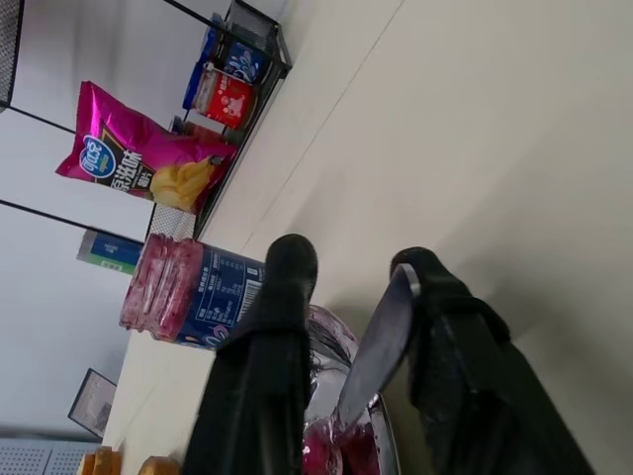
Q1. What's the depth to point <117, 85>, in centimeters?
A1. Close to 63 cm.

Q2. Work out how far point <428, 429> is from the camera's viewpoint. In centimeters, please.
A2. It's 8 cm away.

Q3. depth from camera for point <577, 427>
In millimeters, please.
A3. The camera is 83 mm from point <577, 427>.

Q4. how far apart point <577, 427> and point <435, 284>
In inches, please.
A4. My estimate is 2 in.

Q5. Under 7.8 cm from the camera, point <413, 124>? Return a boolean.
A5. false

